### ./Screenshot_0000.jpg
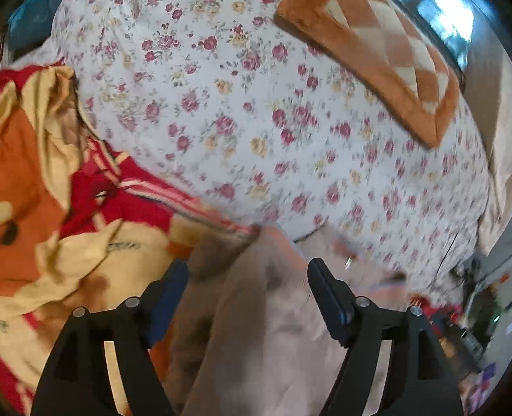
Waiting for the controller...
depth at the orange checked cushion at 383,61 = 21.5 centimeters
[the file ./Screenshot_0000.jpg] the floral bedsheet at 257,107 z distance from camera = 26.3 centimeters
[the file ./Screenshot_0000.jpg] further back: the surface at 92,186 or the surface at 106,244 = the surface at 92,186
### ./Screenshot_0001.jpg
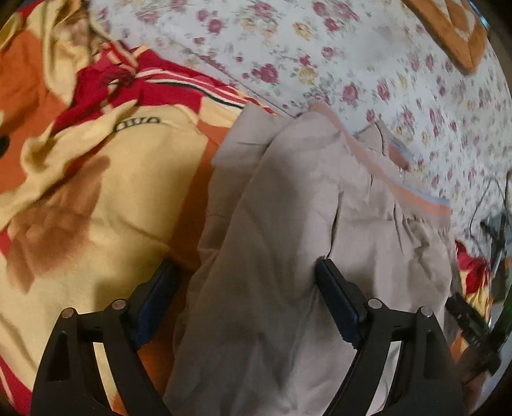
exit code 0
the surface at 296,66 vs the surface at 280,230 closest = the surface at 280,230
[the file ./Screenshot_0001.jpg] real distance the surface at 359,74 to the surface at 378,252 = 22.8 centimeters
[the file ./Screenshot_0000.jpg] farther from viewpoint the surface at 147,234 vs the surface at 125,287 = the surface at 147,234
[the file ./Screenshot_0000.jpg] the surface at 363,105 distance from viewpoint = 27.0 centimeters
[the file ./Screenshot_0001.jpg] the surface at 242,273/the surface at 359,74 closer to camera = the surface at 242,273
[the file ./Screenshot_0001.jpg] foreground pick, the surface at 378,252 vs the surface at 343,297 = the surface at 343,297
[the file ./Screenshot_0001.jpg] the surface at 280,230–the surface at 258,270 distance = 2.3 centimeters
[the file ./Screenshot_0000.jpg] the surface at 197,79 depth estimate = 24.3 centimeters
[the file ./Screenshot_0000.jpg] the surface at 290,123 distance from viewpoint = 27.4 centimeters
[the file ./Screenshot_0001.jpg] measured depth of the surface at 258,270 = 9.4 centimeters
